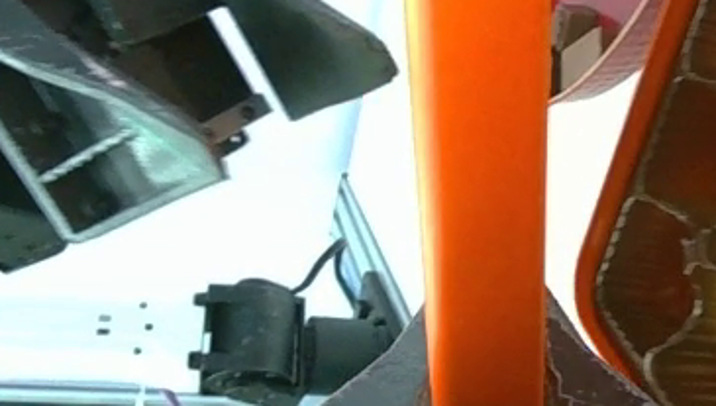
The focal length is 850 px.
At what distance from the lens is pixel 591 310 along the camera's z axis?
0.281 meters

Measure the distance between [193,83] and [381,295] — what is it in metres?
0.428

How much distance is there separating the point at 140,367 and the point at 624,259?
0.434m

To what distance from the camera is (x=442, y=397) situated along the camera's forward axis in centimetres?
7.7

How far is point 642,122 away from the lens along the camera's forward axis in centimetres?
26.9

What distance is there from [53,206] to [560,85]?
226 millimetres

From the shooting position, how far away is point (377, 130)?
32.37 inches

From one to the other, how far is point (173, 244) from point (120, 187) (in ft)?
2.314

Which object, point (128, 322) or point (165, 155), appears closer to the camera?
point (165, 155)

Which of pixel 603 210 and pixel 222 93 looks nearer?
pixel 603 210

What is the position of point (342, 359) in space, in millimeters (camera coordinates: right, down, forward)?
(-9, 119, 654)

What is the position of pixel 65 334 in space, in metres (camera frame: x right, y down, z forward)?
(-0.195, 0.090, 0.620)

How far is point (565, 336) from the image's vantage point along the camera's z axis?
110 mm

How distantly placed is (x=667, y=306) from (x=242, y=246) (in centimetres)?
74.5

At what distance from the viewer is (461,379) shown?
7.5cm

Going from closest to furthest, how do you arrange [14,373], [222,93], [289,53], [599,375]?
[599,375], [289,53], [222,93], [14,373]

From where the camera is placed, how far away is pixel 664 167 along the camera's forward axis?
0.880 ft

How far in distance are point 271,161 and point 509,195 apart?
2.914 ft

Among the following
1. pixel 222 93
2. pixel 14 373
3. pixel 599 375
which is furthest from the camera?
pixel 14 373

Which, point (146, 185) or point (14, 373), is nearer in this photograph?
point (146, 185)

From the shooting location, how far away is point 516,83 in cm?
6.1

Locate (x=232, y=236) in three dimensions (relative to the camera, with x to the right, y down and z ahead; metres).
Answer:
(-0.133, 0.037, 0.969)

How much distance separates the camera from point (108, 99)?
0.805 feet
